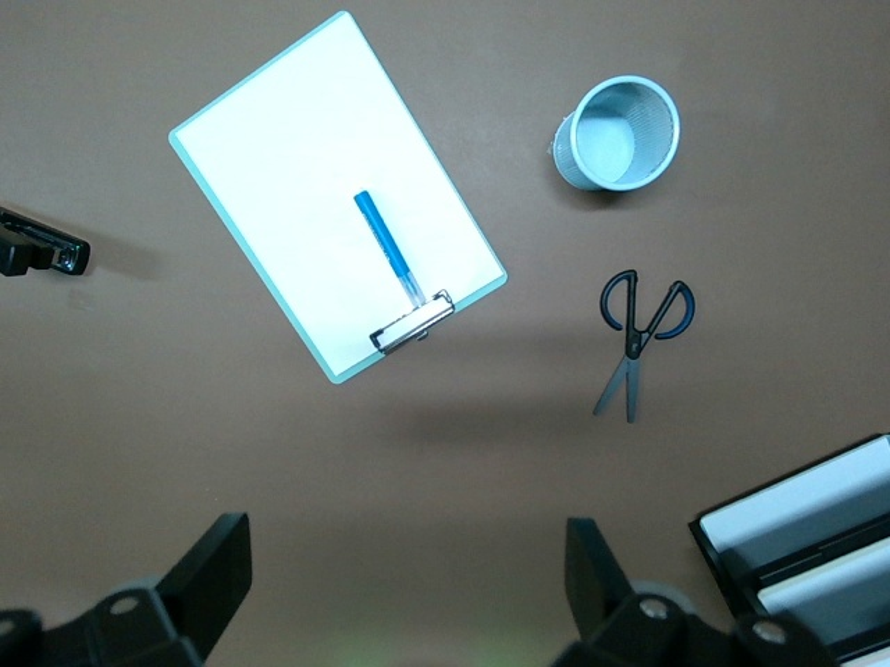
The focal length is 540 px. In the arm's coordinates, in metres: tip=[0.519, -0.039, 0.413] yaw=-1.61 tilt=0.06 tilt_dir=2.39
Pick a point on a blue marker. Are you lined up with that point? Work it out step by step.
Blue marker: at (366, 204)
Where the gripper would land: (448, 330)
Gap right in the image: about -0.080 m
Gap up in the image: about 0.130 m
Image right, in the arm's axes = (cos(yaw), sin(yaw)) = (cos(-1.61), sin(-1.61)) = (-0.039, -0.999)
Image up, in the arm's axes = (-sin(yaw), cos(yaw)) = (0.999, -0.039)
Move = gap right * image right + gap up * image up = -0.080 * (-0.039, -0.999) + 0.130 * (0.999, -0.039) = (0.133, 0.075) m
New position = tip + move = (0.519, -0.039) + (0.133, 0.075) = (0.652, 0.036) m
Length of the move = sqrt(0.133^2 + 0.075^2) = 0.153 m
Lined up (within 0.02 m)? 0.153 >= 0.02, so no
